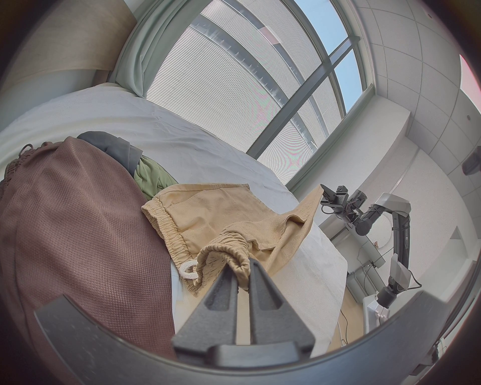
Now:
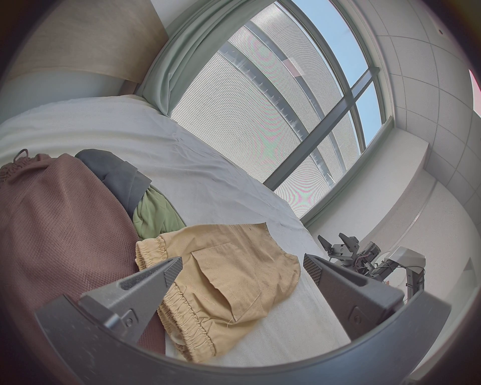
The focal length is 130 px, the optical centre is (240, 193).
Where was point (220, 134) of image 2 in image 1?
[198, 108]
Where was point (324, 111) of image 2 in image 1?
[304, 77]
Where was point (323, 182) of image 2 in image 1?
[306, 147]
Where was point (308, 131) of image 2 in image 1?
[288, 97]
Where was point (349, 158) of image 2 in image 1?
[331, 123]
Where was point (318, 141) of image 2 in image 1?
[298, 106]
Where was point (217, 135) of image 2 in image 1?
[195, 109]
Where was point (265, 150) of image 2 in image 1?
[244, 119]
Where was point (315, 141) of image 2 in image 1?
[294, 106]
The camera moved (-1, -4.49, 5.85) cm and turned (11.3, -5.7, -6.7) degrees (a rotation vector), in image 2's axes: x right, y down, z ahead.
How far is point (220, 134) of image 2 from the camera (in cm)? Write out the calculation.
Match in image 1: (198, 108)
Lens distortion: too large to triangulate
Estimated depth ≈ 109.3 cm
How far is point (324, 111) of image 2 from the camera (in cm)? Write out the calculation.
Match in image 1: (304, 77)
Lens distortion: too large to triangulate
Estimated depth ≈ 123.6 cm
